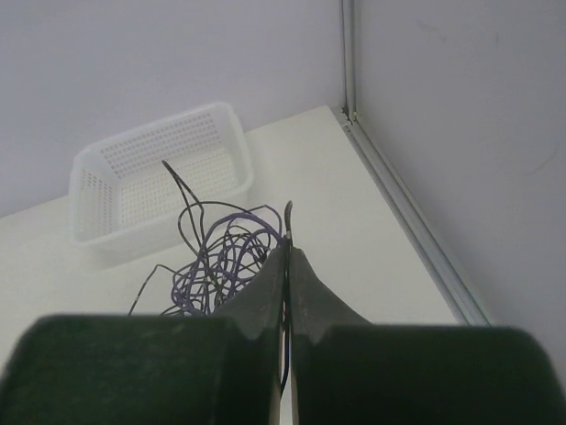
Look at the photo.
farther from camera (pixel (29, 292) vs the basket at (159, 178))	The basket at (159, 178)
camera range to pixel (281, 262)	128 millimeters
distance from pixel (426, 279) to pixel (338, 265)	150 millimeters
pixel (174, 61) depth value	704 millimeters
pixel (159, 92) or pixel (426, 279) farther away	Pixel (159, 92)
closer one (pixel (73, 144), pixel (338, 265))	Pixel (338, 265)
